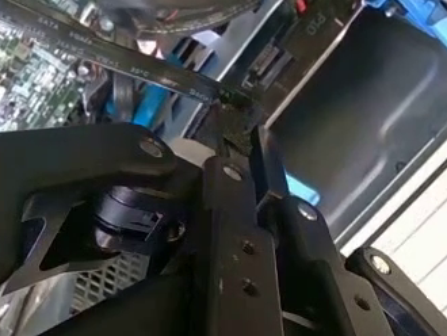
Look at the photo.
Relative to the camera, point (404,8) is deeper than point (49,235) by 3.8 inches.
Along the optical axis, point (359,23) is offset behind point (201,164) by 6.0 inches.
Measured from the camera, point (358,105) sits behind point (413,171) by 2.2 inches.
The real-world distance between point (49,235) and point (413,171) is approximately 5.1 inches.
